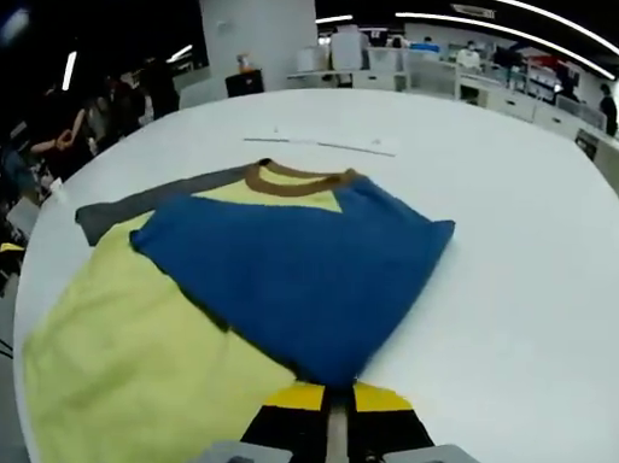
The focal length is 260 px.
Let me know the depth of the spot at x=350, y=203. approx. 229 mm
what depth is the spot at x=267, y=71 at approx. 2388 mm
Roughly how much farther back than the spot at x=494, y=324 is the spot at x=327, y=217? approx. 87 mm
